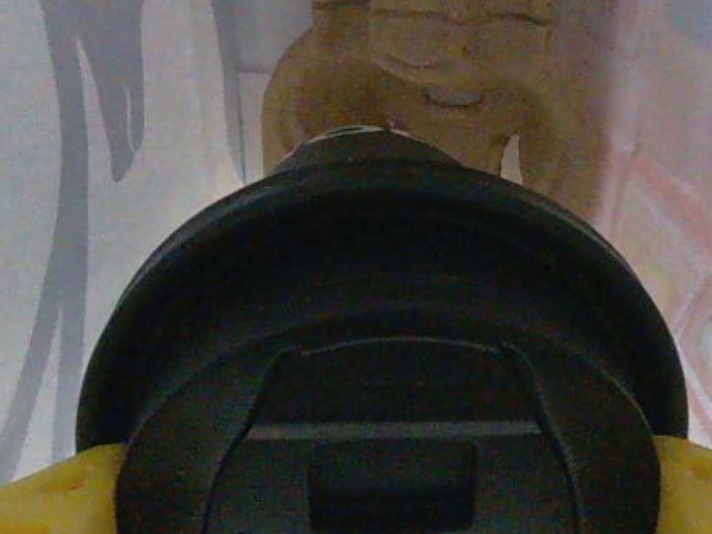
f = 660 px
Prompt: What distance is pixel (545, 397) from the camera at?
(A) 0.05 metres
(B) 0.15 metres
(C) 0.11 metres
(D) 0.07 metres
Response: (D)

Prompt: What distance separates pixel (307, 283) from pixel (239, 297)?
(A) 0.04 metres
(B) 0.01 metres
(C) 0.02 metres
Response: (B)

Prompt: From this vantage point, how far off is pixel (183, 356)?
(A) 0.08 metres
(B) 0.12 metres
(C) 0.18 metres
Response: (A)

